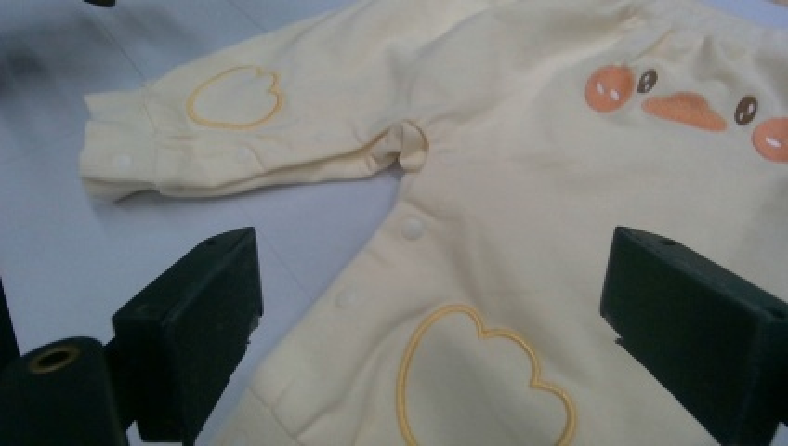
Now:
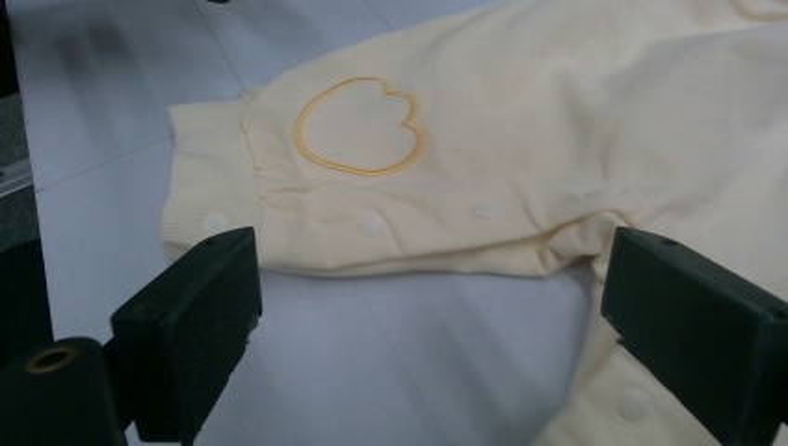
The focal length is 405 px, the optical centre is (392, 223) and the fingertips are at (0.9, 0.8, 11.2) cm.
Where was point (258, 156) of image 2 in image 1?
[155, 120]
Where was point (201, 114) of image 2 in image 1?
[111, 98]
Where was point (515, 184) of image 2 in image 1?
[348, 118]
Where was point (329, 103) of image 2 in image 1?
[214, 85]
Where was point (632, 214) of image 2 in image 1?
[417, 121]
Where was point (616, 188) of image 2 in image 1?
[413, 108]
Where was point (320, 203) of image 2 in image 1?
[204, 145]
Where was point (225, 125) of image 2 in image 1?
[130, 104]
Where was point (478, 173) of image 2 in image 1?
[322, 115]
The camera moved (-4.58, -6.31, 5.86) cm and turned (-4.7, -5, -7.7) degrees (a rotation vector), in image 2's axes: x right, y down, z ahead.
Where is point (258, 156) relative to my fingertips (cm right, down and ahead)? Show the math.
Same point in image 1: (155, 120)
Lens distortion: small
Corrected for the turn = (155, 120) rotated by (4.7, 5, 7.7) degrees = (212, 61)
Parallax in y = 61 - 156 = -95 px
Pixels from centre = 61 - 223 = -162 px
Depth = (focal length * move down - pixels from centre * move ahead) / parallax = (405 * (-6.31) - (-162) * 5.86) / (-95) = (-2555.55 - (-949.32)) / (-95) = -1606.23 / (-95) = 16.9 cm
Right of the camera = (x - centre x) * depth / focal length = (258 - 392) * 16.9 / 405 = -5.6 cm
Down from the camera = (y - centre y) * depth / focal length = (156 - 223) * 16.9 / 405 = -2.8 cm
Offset = (right, down, depth) - fingertips = (-5.6, -2.8, 16.9) - (0.9, 0.8, 11.2) = (-6.5, -3.6, 5.7) cm
Would closing now pinch that exact spot? no
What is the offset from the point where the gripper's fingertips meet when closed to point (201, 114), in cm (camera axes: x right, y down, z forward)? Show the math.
Same point in image 1: (111, 98)
Lens distortion: small
Corrected for the turn = (111, 98) rotated by (4.7, 5, 7.7) degrees = (173, 35)
Parallax in y = 35 - 114 = -79 px
Pixels from centre = 35 - 223 = -188 px
Depth = (focal length * move down - pixels from centre * move ahead) / parallax = (405 * (-6.31) - (-188) * 5.86) / (-79) = (-2555.55 - (-1101.68)) / (-79) = -1453.87 / (-79) = 18.4 cm
Right of the camera = (x - centre x) * depth / focal length = (201 - 392) * 18.4 / 405 = -8.7 cm
Down from the camera = (y - centre y) * depth / focal length = (114 - 223) * 18.4 / 405 = -5.0 cm
Offset = (right, down, depth) - fingertips = (-8.7, -5.0, 18.4) - (0.9, 0.8, 11.2) = (-9.6, -5.8, 7.2) cm
Would closing now pinch that exact spot? no
